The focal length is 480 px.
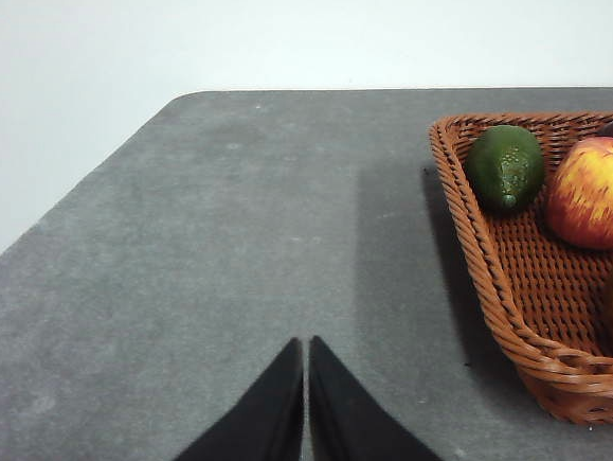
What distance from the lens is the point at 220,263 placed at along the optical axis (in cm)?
35.2

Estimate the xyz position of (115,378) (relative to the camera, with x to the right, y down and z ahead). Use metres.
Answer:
(-0.104, 0.081, 0.264)

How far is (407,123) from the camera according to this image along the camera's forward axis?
0.586 meters

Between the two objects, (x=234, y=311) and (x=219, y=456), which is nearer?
(x=219, y=456)

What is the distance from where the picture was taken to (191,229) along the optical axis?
39.5 centimetres

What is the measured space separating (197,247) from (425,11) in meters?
0.476

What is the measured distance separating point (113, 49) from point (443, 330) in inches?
24.90

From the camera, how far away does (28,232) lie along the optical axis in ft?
1.309

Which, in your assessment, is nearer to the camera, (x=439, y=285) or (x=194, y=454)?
(x=194, y=454)

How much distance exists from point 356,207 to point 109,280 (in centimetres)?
20.5

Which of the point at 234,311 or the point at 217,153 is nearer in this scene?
the point at 234,311

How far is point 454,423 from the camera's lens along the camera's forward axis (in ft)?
0.767

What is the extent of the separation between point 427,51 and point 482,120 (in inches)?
12.03

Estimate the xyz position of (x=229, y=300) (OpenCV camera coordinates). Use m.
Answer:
(-0.051, 0.046, 0.317)

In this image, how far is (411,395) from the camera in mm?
248

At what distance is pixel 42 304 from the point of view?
0.320 meters

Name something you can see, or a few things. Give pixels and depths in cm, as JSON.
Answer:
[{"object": "green fruit", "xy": [505, 167], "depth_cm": 34.9}, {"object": "red-and-yellow apple", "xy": [595, 191], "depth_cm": 29.7}, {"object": "wicker basket", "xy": [488, 268], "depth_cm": 24.3}]

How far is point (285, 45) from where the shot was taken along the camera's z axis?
0.679 meters
